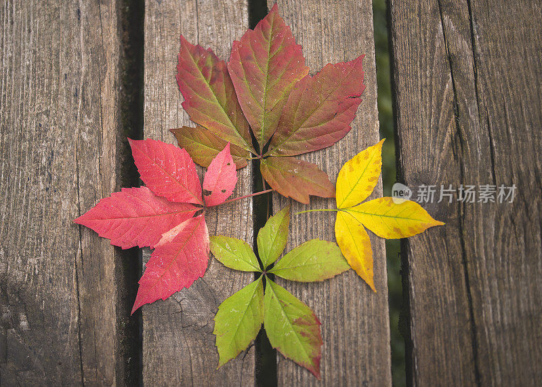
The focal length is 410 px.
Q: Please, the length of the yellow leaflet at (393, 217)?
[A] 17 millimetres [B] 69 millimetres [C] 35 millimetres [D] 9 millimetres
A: B
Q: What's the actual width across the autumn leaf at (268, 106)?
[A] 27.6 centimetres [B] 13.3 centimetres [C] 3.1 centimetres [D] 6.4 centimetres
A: B
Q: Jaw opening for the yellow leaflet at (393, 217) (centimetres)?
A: 2.8 centimetres
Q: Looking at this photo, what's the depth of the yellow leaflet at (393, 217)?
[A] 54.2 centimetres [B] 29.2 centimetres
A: B
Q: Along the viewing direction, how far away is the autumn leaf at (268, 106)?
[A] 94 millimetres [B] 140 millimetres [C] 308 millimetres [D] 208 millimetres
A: C
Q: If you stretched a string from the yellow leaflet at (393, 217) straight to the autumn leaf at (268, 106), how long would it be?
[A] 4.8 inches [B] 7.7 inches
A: A
